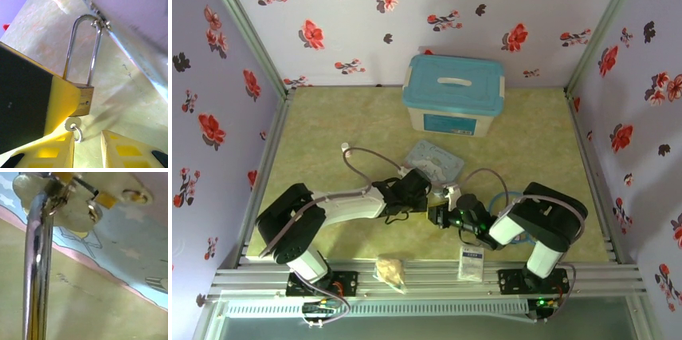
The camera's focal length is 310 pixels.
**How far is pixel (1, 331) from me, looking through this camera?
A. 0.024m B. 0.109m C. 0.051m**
B

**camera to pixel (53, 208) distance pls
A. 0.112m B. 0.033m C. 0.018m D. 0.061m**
D

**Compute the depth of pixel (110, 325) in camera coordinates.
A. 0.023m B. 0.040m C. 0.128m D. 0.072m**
C

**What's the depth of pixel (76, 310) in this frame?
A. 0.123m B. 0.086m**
A

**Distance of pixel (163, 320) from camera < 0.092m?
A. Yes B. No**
B

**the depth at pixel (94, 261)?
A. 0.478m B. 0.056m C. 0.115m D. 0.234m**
C

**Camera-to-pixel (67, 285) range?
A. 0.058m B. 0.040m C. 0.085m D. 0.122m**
D

